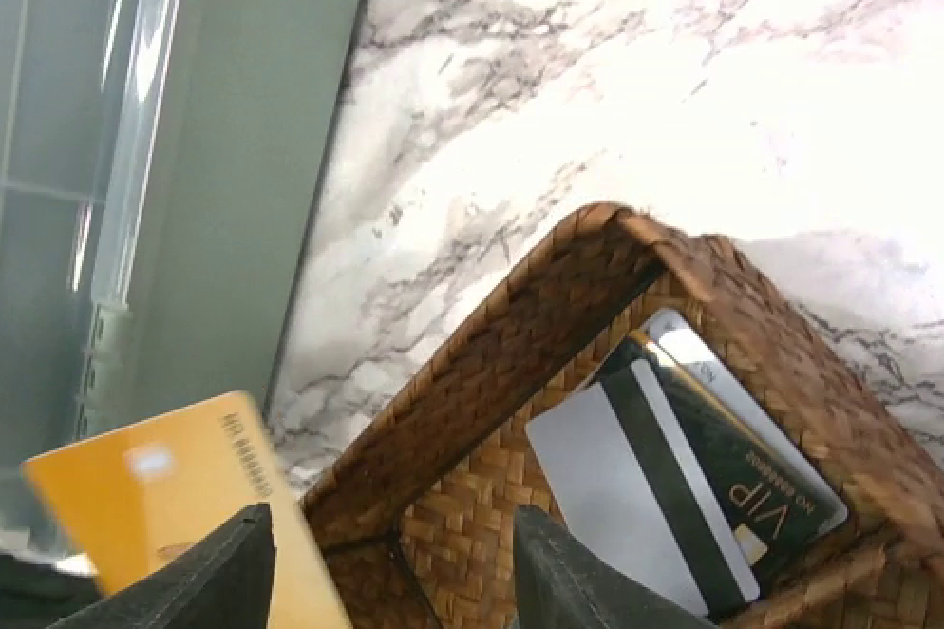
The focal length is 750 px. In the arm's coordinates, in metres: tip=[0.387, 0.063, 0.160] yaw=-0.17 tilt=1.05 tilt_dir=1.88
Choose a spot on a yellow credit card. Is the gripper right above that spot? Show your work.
Yellow credit card: at (141, 491)
Where the gripper would land: (653, 481)
Offset right in the picture ≈ -0.064 m
Offset up in the picture ≈ 0.005 m
Picture right, in the arm's axes = (cos(yaw), sin(yaw)) = (cos(-0.17), sin(-0.17)) = (0.986, -0.169)
Picture up, in the arm's axes = (-sin(yaw), cos(yaw)) = (0.169, 0.986)
Move = offset right × picture right + offset up × picture up = -0.064 × (0.986, -0.169) + 0.005 × (0.169, 0.986) = (-0.062, 0.016) m
Goal = tip + move = (0.387, 0.063) + (-0.062, 0.016) = (0.325, 0.079) m
Length of the move = √((-0.062)² + 0.016²) = 0.064 m
Lined up (within 0.02 m)? 0.064 ≥ 0.02, so no
